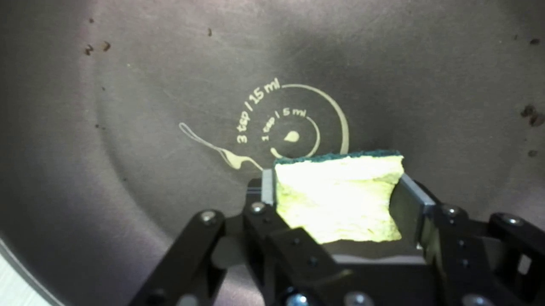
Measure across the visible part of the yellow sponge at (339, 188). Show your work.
True size ~ 4.4 cm
Edges: (338, 154), (342, 239)
Size in the image = sqrt((342 - 338)**2 + (239 - 154)**2) = 85 px
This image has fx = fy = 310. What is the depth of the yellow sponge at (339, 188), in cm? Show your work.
Depth = focal length * true size / size in the image = 310 * 4.4 / 85 = 16.0 cm
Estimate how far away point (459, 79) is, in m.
0.15
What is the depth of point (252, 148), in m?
0.18
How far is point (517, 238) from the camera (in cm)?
10.7
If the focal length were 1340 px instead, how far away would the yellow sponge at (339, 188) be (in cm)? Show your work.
Depth = focal length * true size / size in the image = 1340 * 4.4 / 85 = 69.4 cm
